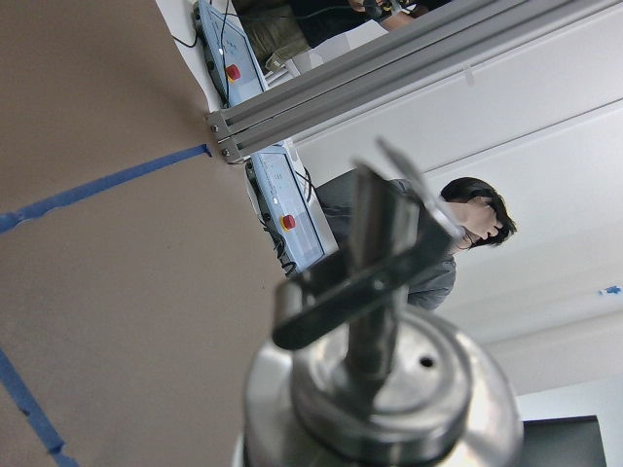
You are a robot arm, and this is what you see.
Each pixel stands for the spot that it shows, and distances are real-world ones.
<question>What distance is there between pixel column 159, row 40 and pixel column 246, row 437? Answer in a sentence.</question>
<answer>The distance from pixel column 159, row 40 to pixel column 246, row 437 is 50.3 cm.</answer>
<question>Could you tell me how far apart pixel column 291, row 197 and pixel column 515, row 92 really are? Answer in a sentence.</question>
<answer>Taking depth into account, pixel column 291, row 197 and pixel column 515, row 92 are 174.0 cm apart.</answer>
<question>What's the camera's distance to pixel column 596, row 70? Answer in a sentence.</question>
<answer>The image puts pixel column 596, row 70 at a depth of 216.3 cm.</answer>
<question>What is the distance between the camera and pixel column 246, row 437? Answer in a sentence.</question>
<answer>Pixel column 246, row 437 sits 15.6 cm from the camera.</answer>
<question>I want to know how far pixel column 159, row 40 is from the camera. Answer in a sentence.</question>
<answer>The range from the camera to pixel column 159, row 40 is 53.0 cm.</answer>
<question>Quick one: depth of pixel column 419, row 442? Answer in a sentence.</question>
<answer>The image puts pixel column 419, row 442 at a depth of 13.5 cm.</answer>
<question>Does pixel column 188, row 206 fall at a range of less than 30 cm from the camera?</question>
<answer>no</answer>
<question>How far away from the viewer does pixel column 291, row 197 sit? Answer in a sentence.</question>
<answer>Pixel column 291, row 197 appears at a camera distance of 102.5 cm.</answer>
